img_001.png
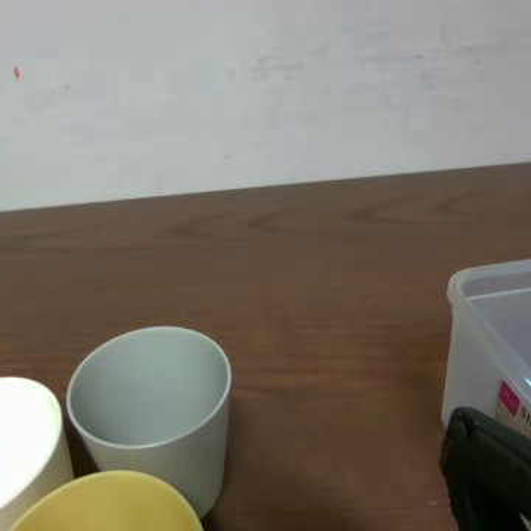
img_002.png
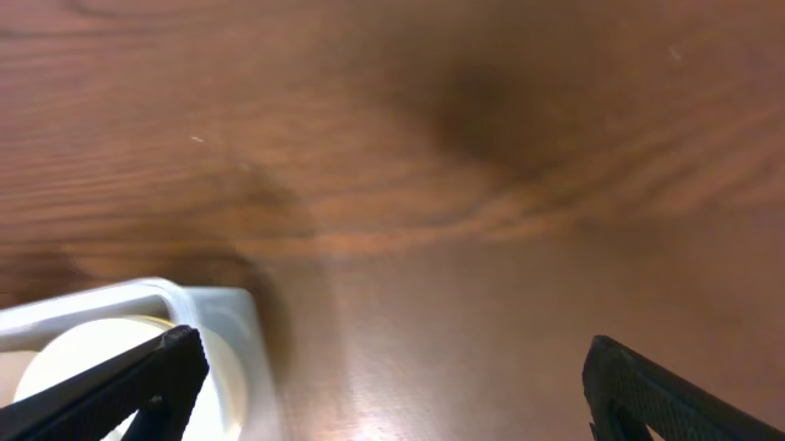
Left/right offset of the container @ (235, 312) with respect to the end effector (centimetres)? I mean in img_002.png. left 11.0
